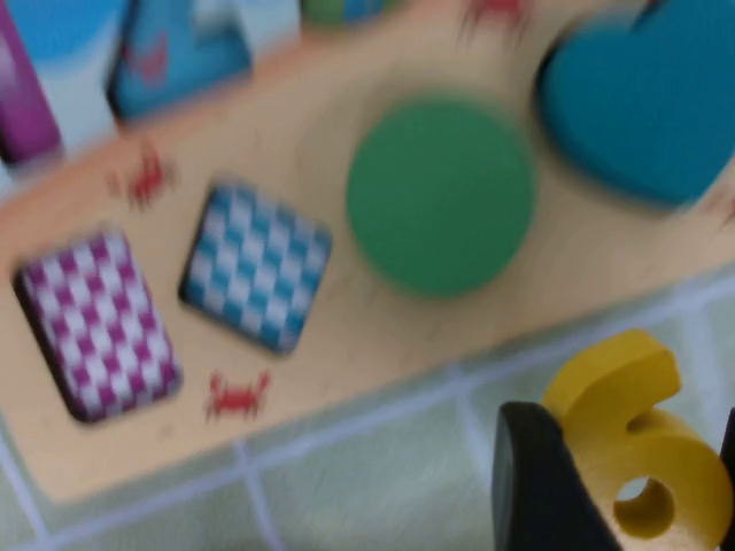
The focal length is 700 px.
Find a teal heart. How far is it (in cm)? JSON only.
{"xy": [643, 106], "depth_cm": 11.8}
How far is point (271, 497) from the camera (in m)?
0.146
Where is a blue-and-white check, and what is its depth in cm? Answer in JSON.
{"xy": [255, 264], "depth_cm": 13.3}
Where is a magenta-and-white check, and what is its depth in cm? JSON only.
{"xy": [98, 325], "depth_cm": 13.6}
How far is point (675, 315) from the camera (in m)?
0.138
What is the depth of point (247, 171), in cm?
12.9
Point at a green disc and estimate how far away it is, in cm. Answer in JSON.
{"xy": [439, 195], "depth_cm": 12.2}
